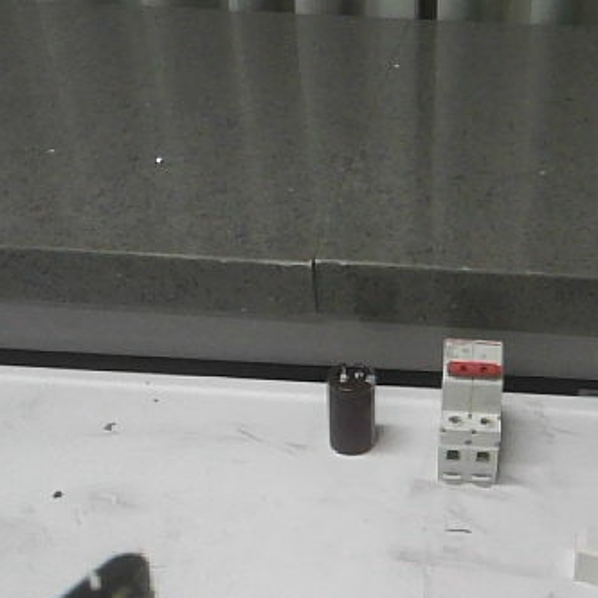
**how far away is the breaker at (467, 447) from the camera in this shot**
Looks like 51.6 cm.

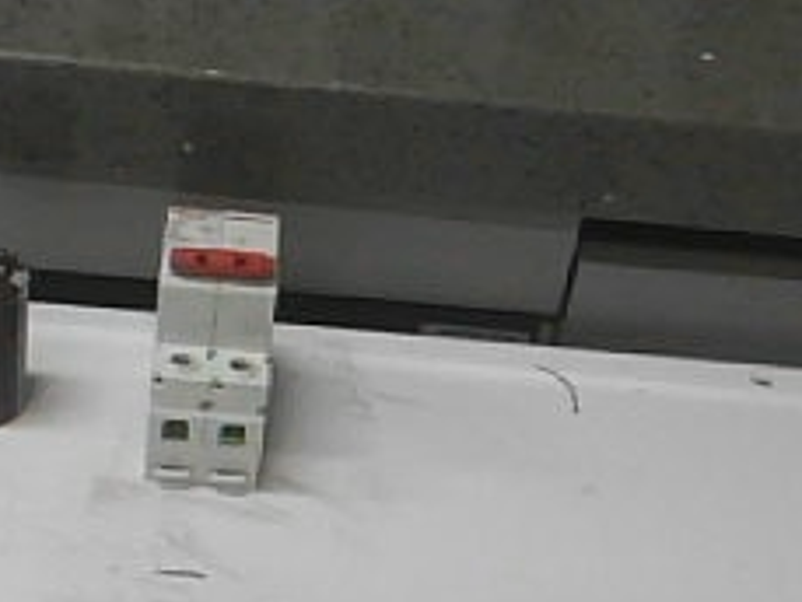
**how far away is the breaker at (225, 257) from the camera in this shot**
Looks like 50.7 cm.

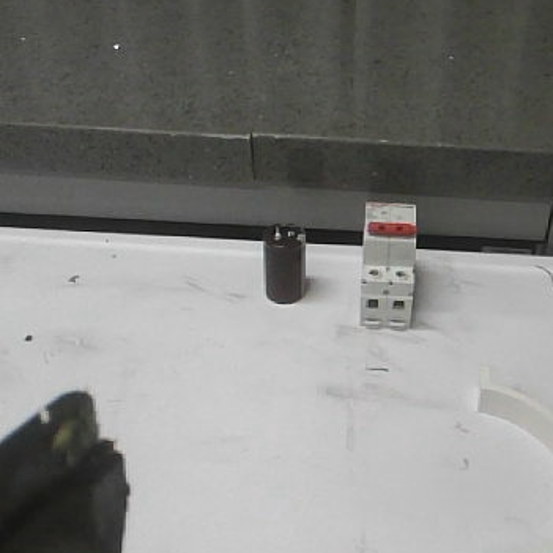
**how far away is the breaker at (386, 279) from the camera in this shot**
Looks like 51.2 cm.

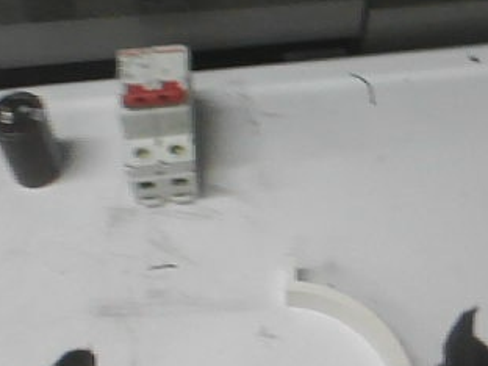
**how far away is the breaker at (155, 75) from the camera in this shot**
Looks like 38.8 cm.

